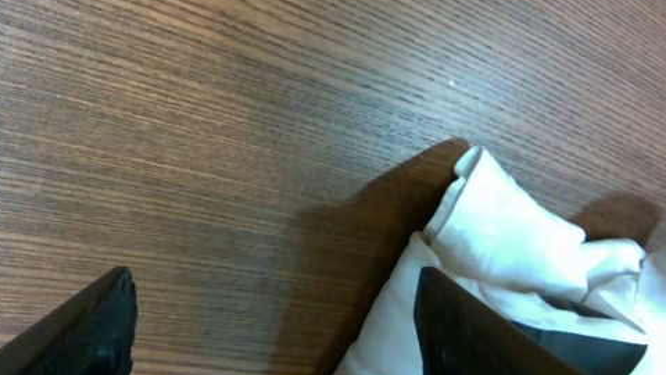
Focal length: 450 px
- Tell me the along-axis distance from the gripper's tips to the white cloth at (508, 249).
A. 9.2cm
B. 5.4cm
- A. 9.2cm
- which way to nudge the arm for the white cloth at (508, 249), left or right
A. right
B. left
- A. right
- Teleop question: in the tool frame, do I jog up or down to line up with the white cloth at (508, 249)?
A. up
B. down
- B. down
